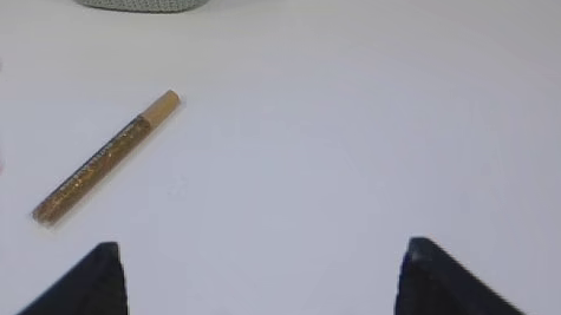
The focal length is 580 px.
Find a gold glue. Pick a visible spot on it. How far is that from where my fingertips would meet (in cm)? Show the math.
Where the fingertips would meet: pixel (259, 255), depth ≈ 12.1 cm
Gold glue: pixel (106, 157), depth ≈ 39.0 cm
Ahead = object depth - fingertip depth = 39.0 - 12.1 = 26.9 cm
Right of the fingertips ≈ -10.5 cm
Down from the fingertips ≈ -1.0 cm
Distance = √(ahead² + right² + down²) = √(26.9² + (-10.5)² + (-1.0)²) = 28.9 cm
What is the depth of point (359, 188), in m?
0.389
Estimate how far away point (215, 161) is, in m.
0.402
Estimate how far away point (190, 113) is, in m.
0.428
